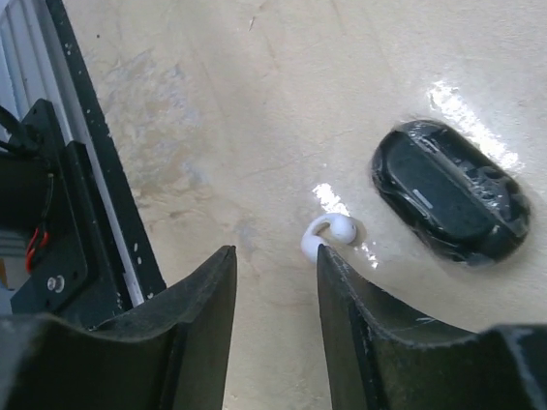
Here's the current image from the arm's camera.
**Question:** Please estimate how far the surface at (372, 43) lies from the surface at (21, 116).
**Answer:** Approx. 371 mm

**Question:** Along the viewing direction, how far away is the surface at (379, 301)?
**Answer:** Approx. 88 mm

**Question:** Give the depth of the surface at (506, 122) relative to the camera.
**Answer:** Approx. 154 mm

